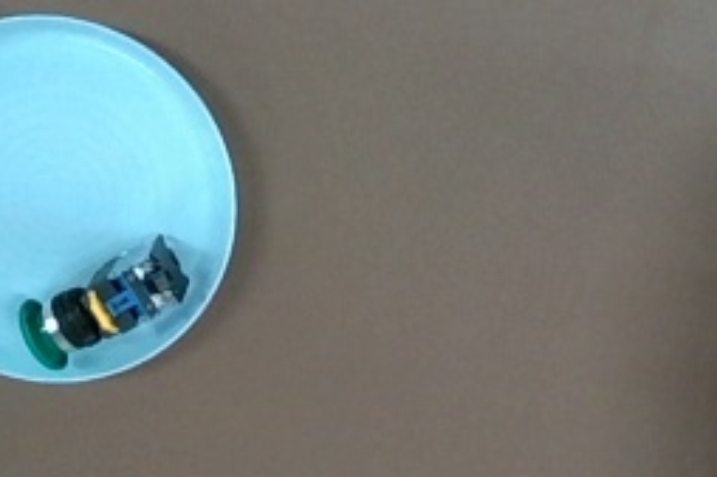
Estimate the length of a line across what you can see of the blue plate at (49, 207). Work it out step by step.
Physical size: about 18.5 cm
Edges: (49, 15), (49, 382)
Size in pixels = 382 - 15 = 367 px
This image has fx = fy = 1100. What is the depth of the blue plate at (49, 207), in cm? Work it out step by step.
Distance from the camera = focal length * physical size / size in pixels = 1100 * 18.5 / 367 = 55.4 cm
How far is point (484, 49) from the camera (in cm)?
54.3
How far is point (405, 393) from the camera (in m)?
0.576
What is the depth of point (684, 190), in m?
0.555
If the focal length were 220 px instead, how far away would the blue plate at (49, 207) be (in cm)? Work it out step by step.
Distance from the camera = focal length * physical size / size in pixels = 220 * 18.5 / 367 = 11.1 cm
